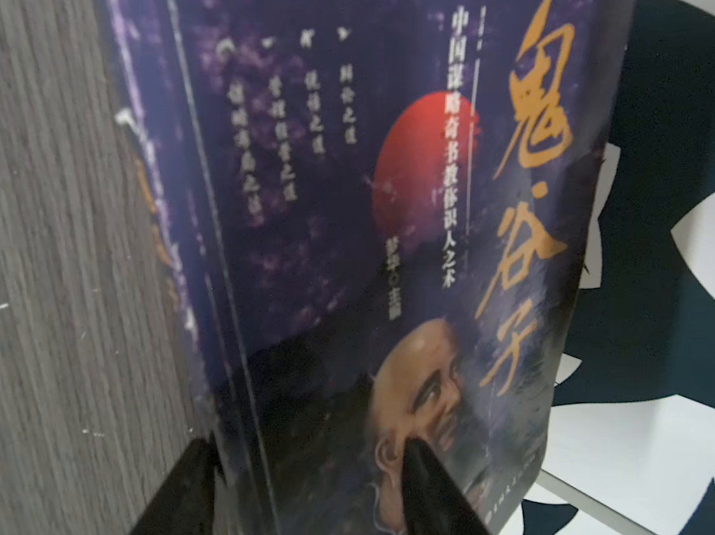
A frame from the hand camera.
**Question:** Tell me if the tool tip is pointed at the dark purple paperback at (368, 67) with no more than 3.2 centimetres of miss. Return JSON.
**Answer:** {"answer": false}

